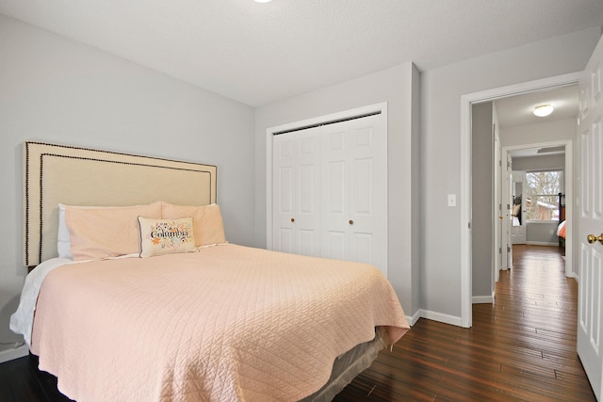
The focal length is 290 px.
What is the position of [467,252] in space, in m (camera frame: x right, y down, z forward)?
(1.48, 0.46, 2.60)

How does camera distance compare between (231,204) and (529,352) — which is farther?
(231,204)

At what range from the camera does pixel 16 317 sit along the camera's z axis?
6.20 ft

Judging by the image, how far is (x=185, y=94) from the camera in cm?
309

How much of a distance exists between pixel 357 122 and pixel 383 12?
3.68 ft

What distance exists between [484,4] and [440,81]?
888mm

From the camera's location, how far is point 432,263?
2.78m

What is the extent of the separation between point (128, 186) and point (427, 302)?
9.71 feet

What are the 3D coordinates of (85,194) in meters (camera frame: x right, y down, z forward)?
(-1.73, -0.05, 2.33)

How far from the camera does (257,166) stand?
3881 mm

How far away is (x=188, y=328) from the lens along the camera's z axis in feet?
3.16

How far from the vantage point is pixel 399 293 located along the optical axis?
106 inches

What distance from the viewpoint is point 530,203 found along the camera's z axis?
816 cm

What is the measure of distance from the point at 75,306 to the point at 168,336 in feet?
2.39

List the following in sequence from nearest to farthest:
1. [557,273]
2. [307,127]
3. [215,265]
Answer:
1. [215,265]
2. [307,127]
3. [557,273]

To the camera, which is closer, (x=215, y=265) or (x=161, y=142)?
(x=215, y=265)

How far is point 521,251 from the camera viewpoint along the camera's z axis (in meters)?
6.76

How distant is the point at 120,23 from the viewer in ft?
6.91

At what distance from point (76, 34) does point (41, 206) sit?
134cm

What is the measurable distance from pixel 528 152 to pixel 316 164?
264 inches

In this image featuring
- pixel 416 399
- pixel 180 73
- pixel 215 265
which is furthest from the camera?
pixel 180 73

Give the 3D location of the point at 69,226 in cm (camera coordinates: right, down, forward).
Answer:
(-166, 18, 209)
